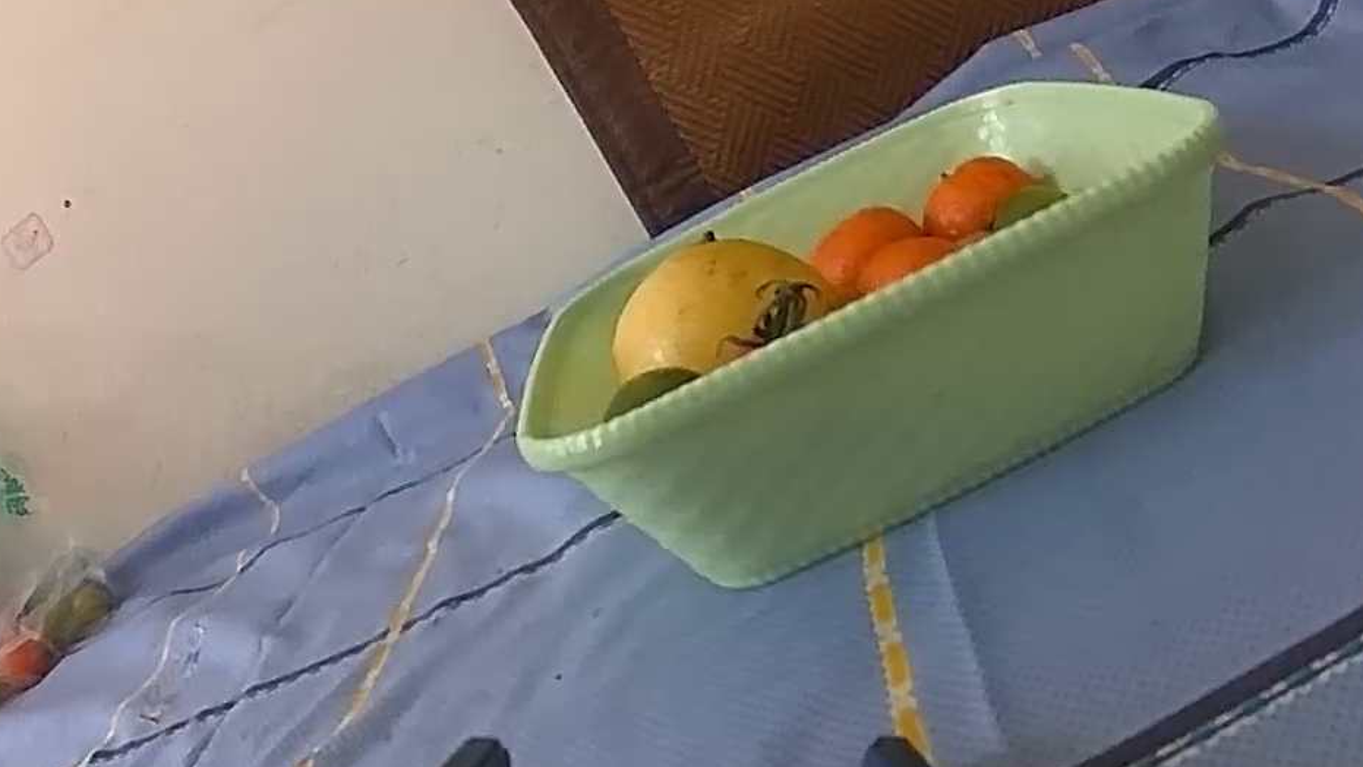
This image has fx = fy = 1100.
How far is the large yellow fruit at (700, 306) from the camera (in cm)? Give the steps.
Actual size ≈ 5.4 cm
Opposite edges: (611, 349), (800, 259)
Apparent size = √((800 - 611)² + (349 - 259)²) = 209 px
Depth = focal length × actual size / apparent size = 1100 × 5.4 / 209 = 28.4 cm
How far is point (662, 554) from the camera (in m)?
0.286
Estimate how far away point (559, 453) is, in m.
0.222
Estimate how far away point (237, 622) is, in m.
0.423
